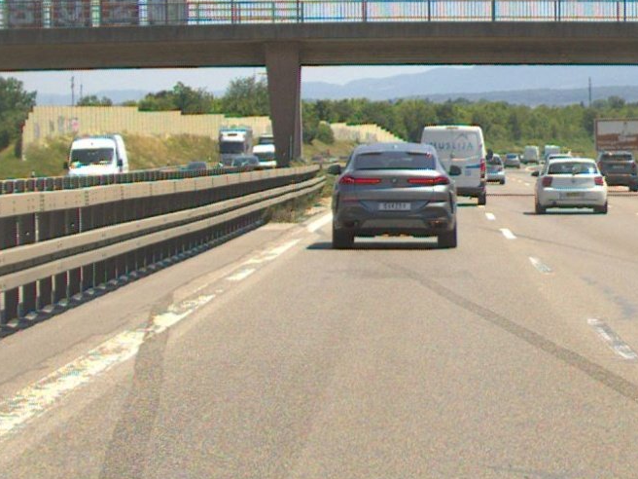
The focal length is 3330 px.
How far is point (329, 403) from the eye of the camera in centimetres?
1952

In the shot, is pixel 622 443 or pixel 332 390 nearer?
pixel 622 443

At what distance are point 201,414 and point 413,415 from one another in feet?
3.92

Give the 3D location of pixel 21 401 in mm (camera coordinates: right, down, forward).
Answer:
(-1736, 941, 19592)

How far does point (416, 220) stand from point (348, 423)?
107 feet

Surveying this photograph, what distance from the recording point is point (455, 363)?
75.8ft

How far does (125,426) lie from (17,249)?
22.7 feet

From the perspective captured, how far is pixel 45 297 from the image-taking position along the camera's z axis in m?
29.7

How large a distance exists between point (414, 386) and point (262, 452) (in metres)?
4.41

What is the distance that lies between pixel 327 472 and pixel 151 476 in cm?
82

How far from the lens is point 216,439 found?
17.1m

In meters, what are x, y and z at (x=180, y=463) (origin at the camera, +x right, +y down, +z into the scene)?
(-0.66, 1.07, 15.99)

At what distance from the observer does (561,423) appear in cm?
1828

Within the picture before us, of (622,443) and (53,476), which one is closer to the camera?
(53,476)

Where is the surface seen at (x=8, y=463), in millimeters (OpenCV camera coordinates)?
(-1465, 1053, 15824)

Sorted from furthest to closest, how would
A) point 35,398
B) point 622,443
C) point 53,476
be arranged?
point 35,398, point 622,443, point 53,476

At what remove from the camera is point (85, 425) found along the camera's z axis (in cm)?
1793

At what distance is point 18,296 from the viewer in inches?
1113

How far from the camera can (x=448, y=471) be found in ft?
50.7

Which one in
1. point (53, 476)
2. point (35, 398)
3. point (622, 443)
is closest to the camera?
point (53, 476)

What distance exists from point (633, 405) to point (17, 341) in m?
7.36

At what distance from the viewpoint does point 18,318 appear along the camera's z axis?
92.7 ft

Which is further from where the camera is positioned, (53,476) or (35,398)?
(35,398)
